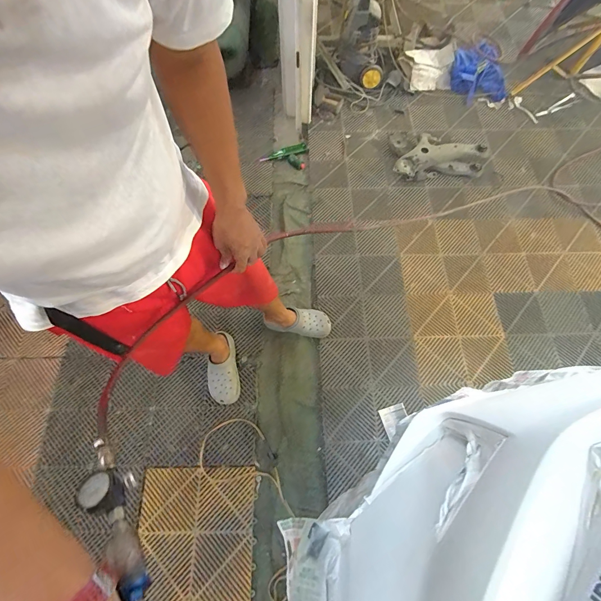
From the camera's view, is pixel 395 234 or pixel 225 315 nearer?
pixel 225 315

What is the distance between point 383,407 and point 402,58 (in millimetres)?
1875

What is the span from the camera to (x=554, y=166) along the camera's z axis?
167.3cm

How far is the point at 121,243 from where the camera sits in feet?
1.21

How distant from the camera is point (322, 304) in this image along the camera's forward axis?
141.9 centimetres

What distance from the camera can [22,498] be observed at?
284mm

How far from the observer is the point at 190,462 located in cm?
117.7

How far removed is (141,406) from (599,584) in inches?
51.50

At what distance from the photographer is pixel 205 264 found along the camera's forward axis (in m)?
0.65

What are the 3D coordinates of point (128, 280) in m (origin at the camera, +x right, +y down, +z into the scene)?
(-0.265, -0.031, 0.490)

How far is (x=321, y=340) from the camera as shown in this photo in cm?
135.8

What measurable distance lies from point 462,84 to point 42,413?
103.94 inches

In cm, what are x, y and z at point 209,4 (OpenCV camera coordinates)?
(-9.1, -29.8, 31.8)

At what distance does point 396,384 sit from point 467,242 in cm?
80.3

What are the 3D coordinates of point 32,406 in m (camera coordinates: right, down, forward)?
(-1.007, 0.399, 1.197)

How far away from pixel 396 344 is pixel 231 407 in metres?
0.72

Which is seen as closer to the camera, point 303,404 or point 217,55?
point 217,55

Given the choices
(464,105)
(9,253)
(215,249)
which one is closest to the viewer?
(9,253)

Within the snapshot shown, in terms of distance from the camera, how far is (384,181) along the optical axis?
1.61 meters

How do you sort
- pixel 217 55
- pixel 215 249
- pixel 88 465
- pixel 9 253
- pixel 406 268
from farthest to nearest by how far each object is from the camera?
1. pixel 406 268
2. pixel 88 465
3. pixel 215 249
4. pixel 217 55
5. pixel 9 253

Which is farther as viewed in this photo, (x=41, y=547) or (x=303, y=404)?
(x=303, y=404)

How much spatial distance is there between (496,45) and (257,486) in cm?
268.8

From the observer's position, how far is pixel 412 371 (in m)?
1.31
